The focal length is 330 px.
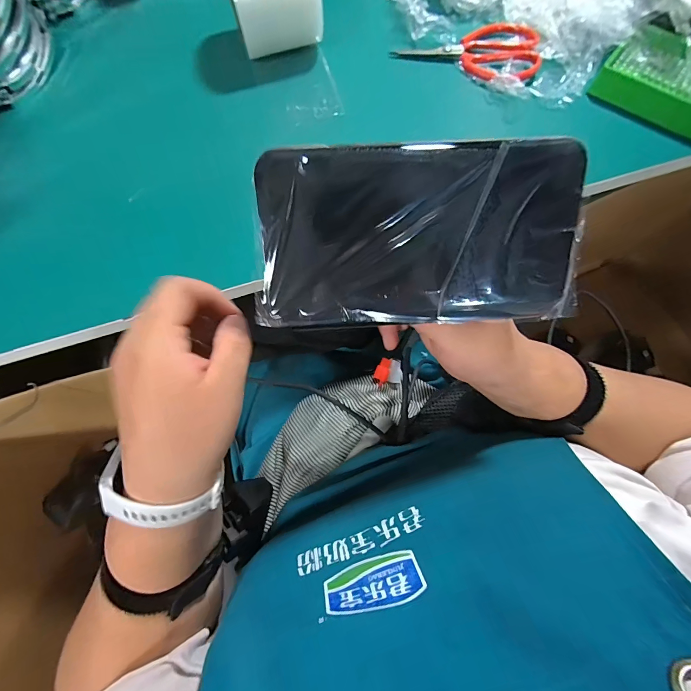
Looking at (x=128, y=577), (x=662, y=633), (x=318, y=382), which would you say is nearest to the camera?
(x=662, y=633)

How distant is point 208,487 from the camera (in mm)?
190

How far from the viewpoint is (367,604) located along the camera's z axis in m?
0.191

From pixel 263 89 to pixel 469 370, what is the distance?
1.395 ft

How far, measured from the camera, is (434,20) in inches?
15.50

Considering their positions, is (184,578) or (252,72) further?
(252,72)

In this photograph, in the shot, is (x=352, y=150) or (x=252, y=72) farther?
(x=252, y=72)

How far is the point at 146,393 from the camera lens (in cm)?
17.0

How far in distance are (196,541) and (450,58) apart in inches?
21.87

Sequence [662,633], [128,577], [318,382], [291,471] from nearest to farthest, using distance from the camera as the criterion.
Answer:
1. [662,633]
2. [128,577]
3. [291,471]
4. [318,382]

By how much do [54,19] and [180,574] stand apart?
27.10 inches

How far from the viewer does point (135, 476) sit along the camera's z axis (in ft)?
0.597

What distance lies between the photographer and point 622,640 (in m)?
0.143

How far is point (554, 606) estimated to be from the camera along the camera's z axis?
16.2 cm

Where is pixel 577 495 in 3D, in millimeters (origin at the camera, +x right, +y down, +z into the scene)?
(138, 89, 198)

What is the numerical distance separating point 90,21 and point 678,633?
31.65 inches

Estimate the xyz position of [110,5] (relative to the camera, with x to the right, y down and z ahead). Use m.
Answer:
(-0.326, -0.471, 0.461)

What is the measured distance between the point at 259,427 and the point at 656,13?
0.667 m

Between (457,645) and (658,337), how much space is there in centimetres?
125.8

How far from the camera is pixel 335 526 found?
0.260 metres

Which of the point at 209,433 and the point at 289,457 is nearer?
the point at 209,433

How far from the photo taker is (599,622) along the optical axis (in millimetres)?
151

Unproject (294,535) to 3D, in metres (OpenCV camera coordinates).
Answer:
(-0.042, 0.157, 0.276)
